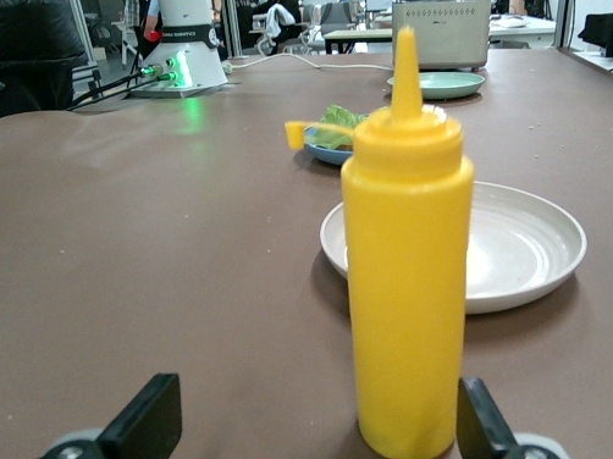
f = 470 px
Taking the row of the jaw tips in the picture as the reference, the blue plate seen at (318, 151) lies above it.
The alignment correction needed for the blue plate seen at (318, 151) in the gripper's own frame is 1.2 inches to the left and 3.5 inches up.
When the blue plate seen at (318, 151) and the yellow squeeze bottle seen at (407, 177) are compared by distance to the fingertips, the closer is the yellow squeeze bottle.
